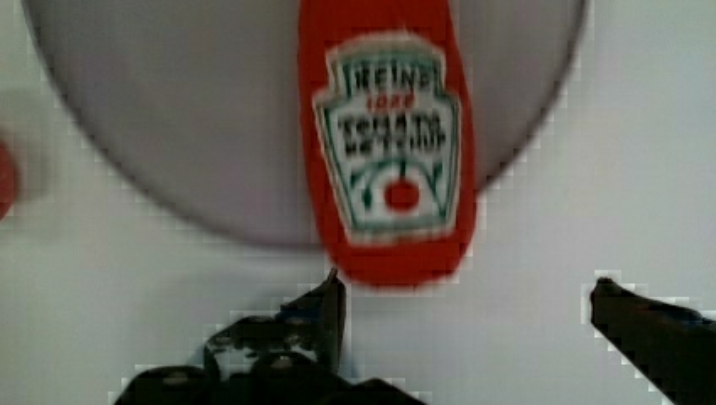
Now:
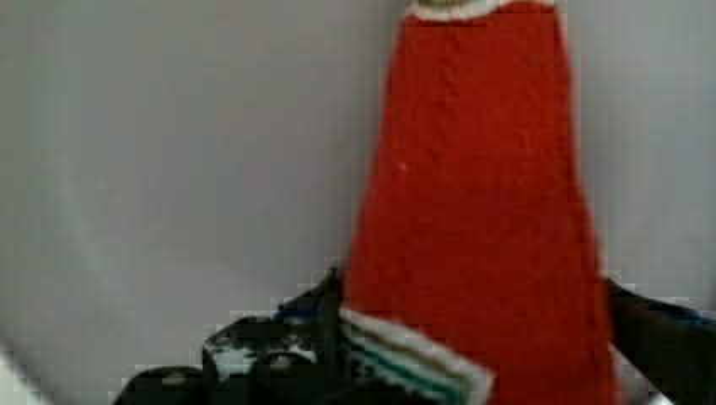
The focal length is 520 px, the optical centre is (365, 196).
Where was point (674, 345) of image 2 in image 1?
on the gripper
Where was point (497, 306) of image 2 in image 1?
out of view
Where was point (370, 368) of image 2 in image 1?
out of view
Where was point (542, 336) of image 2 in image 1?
out of view
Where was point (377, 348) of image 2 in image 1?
out of view
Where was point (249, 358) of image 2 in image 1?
on the gripper
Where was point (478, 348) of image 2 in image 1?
out of view
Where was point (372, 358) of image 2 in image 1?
out of view
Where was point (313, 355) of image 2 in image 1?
on the gripper
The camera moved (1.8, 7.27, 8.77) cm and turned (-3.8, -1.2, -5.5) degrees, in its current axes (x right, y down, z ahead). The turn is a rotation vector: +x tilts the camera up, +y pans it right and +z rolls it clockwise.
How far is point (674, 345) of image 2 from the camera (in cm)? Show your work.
Match in image 1: it moves with the camera, so can't triangulate
Depth by eye ≈ 12.5 cm
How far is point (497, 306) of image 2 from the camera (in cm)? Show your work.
Match in image 1: out of view, so can't triangulate
Depth by eye ≈ 13.7 cm
